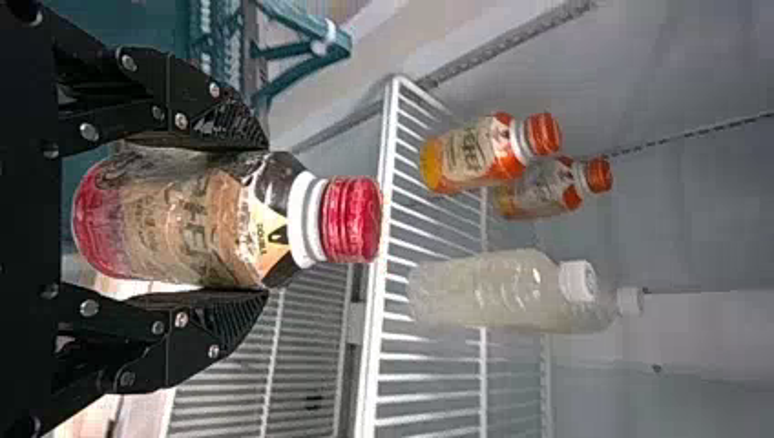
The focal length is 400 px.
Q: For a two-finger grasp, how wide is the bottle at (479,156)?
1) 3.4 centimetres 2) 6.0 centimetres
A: 2) 6.0 centimetres
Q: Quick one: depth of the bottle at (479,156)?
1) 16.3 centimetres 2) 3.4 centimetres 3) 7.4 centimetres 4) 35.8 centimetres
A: 4) 35.8 centimetres
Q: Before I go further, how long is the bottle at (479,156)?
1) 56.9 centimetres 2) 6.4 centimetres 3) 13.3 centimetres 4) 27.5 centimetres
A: 3) 13.3 centimetres
